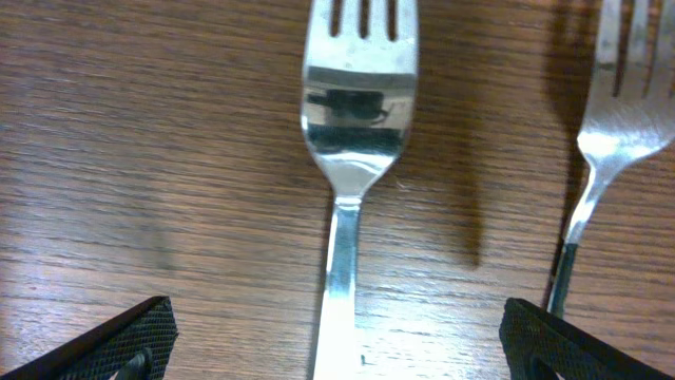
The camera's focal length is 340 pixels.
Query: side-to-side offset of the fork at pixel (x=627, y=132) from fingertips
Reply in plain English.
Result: About 2.9 in to the right, I think.
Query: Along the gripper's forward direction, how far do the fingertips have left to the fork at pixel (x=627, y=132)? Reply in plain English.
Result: Around 0.5 in forward.
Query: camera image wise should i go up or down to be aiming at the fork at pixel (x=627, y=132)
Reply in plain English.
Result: Nudge it up.
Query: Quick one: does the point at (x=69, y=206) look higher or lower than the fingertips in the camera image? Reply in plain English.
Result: The point at (x=69, y=206) is higher in the camera image.
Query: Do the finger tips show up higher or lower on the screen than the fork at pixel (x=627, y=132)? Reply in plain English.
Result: The finger tips are lower in the photo.
